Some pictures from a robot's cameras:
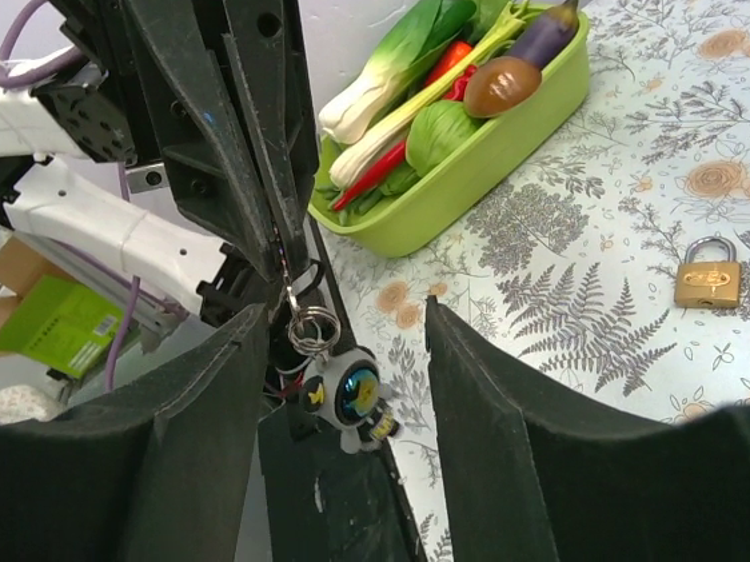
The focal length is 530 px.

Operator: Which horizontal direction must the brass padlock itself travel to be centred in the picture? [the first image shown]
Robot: left
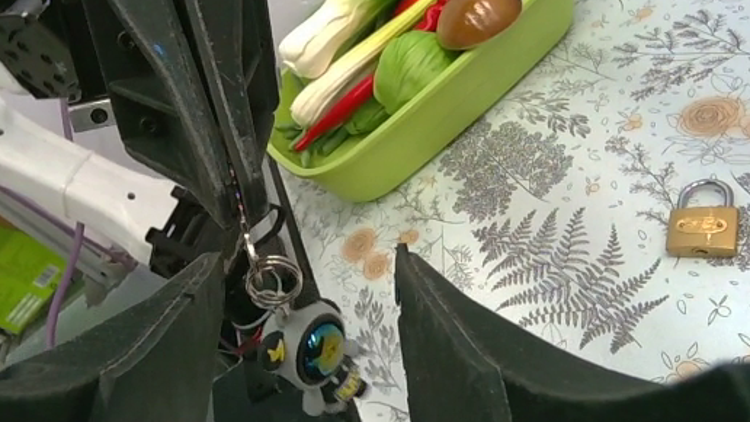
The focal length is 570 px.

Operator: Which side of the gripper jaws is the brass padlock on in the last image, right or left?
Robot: right
